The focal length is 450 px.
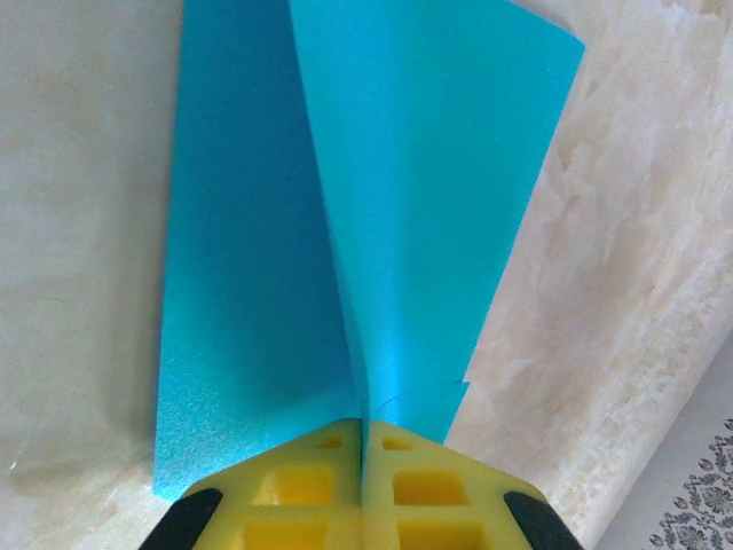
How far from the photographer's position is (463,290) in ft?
0.409

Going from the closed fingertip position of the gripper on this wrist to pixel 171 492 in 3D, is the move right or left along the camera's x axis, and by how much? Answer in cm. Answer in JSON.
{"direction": "left", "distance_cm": 3.9}

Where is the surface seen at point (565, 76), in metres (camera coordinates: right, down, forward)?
(0.052, -0.051, 0.112)

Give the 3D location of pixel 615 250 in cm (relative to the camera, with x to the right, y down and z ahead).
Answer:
(10.7, -1.2, 18.7)

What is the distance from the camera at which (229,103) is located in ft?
0.216

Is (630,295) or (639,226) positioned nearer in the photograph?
(639,226)

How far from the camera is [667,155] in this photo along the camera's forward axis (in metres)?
0.179

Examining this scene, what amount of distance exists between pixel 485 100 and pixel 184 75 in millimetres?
64

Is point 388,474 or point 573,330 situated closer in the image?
point 388,474

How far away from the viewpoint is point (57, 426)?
0.071 meters

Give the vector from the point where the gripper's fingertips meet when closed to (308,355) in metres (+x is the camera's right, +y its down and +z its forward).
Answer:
(-0.012, -0.018, 0.003)

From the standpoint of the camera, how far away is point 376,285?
10.2 centimetres

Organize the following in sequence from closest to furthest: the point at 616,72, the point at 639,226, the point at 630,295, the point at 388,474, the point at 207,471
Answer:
the point at 388,474 < the point at 207,471 < the point at 616,72 < the point at 639,226 < the point at 630,295

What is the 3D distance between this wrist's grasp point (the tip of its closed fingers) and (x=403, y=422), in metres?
0.043

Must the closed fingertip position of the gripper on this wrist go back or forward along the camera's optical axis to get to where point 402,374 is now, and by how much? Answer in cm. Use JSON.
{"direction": "forward", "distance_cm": 2.9}

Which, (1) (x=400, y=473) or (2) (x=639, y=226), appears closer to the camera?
(1) (x=400, y=473)

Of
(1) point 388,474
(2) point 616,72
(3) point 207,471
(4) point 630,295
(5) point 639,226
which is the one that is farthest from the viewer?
(4) point 630,295

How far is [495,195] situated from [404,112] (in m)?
0.040

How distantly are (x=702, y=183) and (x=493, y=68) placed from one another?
19.2 cm

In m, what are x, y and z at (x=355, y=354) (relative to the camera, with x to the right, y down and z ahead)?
(-0.001, 0.018, 0.107)

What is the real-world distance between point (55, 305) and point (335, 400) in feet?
0.208

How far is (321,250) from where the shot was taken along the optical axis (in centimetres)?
8.7

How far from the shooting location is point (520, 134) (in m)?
0.111

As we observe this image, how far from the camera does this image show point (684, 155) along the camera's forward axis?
0.191 m

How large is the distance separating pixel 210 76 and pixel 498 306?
111 millimetres

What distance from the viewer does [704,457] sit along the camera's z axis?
0.553 m
